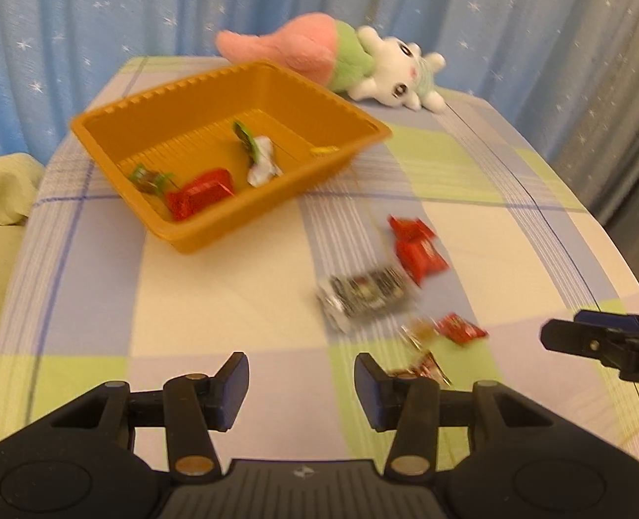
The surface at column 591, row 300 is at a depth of 14.9 inches.
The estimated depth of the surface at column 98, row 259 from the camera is 10.9 inches.
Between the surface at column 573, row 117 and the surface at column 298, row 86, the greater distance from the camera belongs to the surface at column 573, row 117.
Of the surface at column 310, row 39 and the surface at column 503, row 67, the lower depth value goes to the surface at column 310, row 39.
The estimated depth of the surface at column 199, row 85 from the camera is 15.0 inches.
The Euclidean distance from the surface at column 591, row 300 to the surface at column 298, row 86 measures 18.1 inches.
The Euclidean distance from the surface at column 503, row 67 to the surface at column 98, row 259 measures 40.6 inches.
